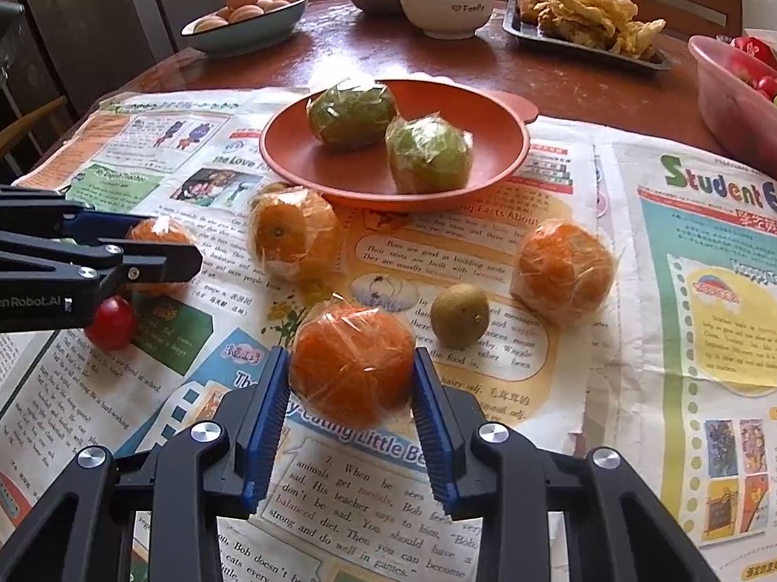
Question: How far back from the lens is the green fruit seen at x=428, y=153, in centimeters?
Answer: The z-distance from the camera to the green fruit seen at x=428, y=153 is 16.8 cm.

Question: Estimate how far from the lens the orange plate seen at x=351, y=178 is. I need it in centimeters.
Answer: The estimated depth of the orange plate seen at x=351, y=178 from the camera is 22.1 cm.

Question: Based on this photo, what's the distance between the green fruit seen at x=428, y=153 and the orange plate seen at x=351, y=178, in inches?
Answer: The orange plate seen at x=351, y=178 lies at a distance from the green fruit seen at x=428, y=153 of about 2.5 in.

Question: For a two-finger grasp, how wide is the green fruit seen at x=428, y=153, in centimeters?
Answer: To fit around the green fruit seen at x=428, y=153, the fingers should spread 4.0 cm.

